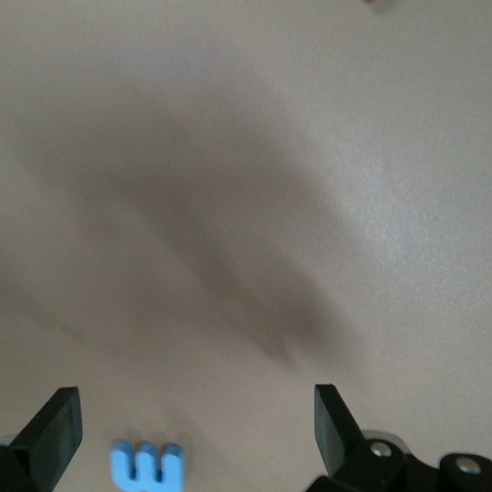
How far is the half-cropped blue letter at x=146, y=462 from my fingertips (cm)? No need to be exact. roughly 7 centimetres
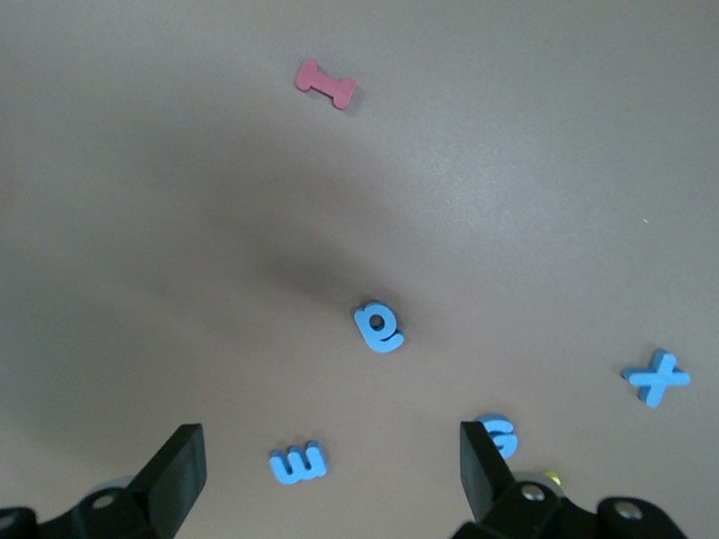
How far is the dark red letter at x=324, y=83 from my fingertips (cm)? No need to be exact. roughly 19 centimetres
